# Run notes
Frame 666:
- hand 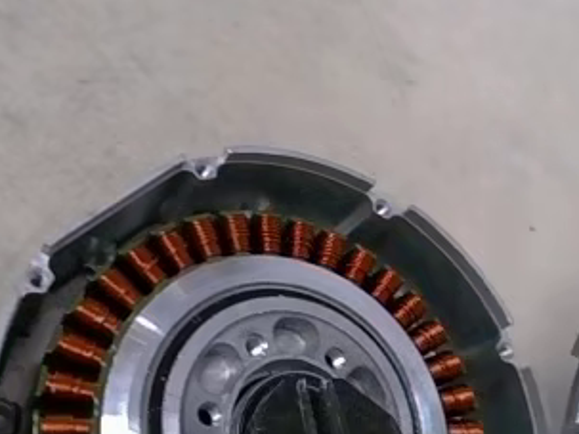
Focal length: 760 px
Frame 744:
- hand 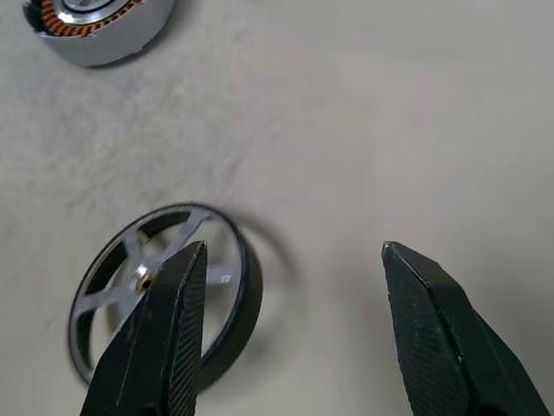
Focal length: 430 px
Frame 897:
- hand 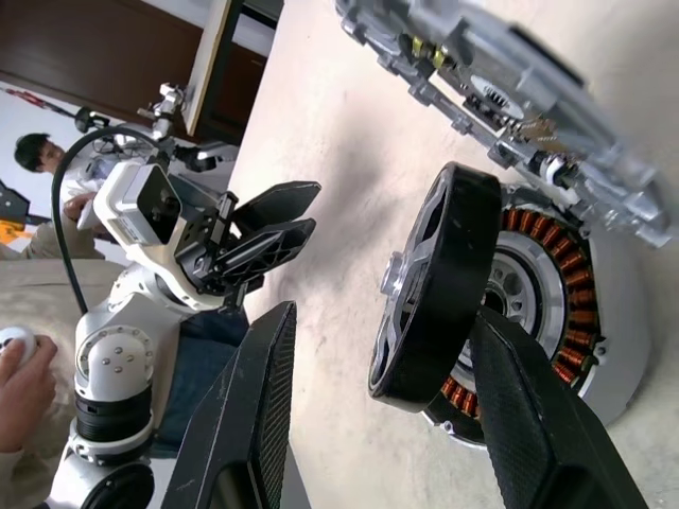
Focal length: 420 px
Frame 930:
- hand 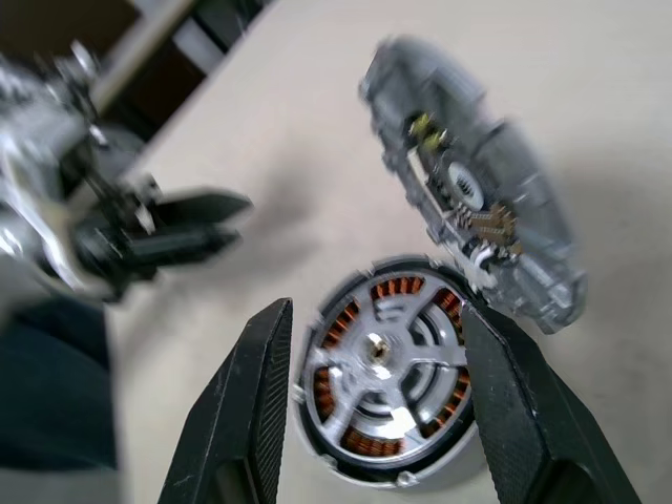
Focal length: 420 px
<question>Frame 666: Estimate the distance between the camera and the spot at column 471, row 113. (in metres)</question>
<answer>Approximately 0.193 metres</answer>
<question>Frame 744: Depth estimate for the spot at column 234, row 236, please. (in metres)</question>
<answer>Approximately 0.158 metres</answer>
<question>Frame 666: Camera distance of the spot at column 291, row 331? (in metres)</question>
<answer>Approximately 0.109 metres</answer>
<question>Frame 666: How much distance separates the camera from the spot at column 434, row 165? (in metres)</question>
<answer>Approximately 0.179 metres</answer>
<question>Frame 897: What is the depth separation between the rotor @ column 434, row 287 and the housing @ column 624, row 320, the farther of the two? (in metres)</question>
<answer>Approximately 0.032 metres</answer>
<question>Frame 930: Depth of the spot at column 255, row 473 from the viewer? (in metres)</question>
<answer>Approximately 0.062 metres</answer>
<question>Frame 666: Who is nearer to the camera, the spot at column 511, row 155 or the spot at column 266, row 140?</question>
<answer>The spot at column 266, row 140</answer>
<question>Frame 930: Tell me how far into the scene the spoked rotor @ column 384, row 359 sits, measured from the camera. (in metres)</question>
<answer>Approximately 0.151 metres</answer>
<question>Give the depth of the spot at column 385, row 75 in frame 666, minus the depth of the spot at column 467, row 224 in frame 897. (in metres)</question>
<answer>0.093 metres</answer>
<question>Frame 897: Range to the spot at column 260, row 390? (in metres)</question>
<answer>Approximately 0.069 metres</answer>
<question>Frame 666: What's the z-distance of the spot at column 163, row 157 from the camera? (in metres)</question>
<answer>Approximately 0.148 metres</answer>
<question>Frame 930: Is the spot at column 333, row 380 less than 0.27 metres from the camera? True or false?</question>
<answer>True</answer>
